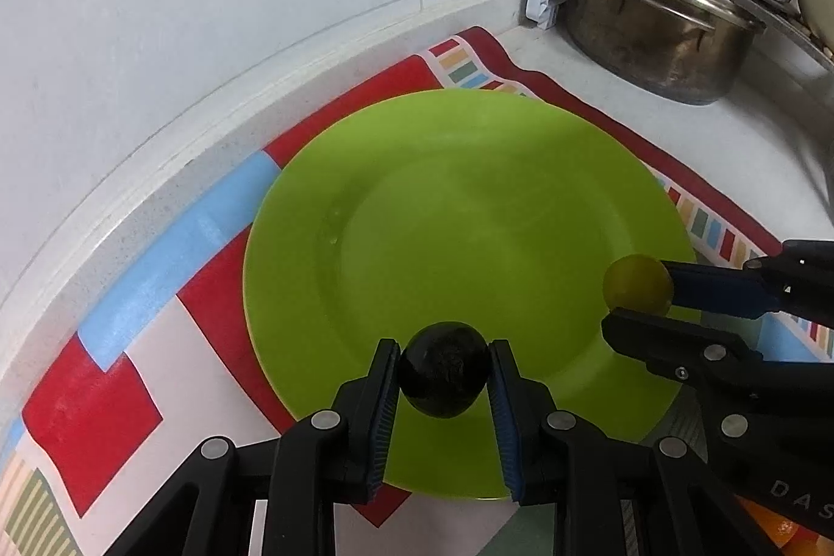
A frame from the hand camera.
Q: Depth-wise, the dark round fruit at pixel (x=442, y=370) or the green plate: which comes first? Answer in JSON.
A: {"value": "dark round fruit"}
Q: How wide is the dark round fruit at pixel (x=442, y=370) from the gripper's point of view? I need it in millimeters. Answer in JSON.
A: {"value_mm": 26}
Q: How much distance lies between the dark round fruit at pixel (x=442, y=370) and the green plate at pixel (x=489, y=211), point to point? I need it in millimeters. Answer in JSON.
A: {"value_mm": 108}
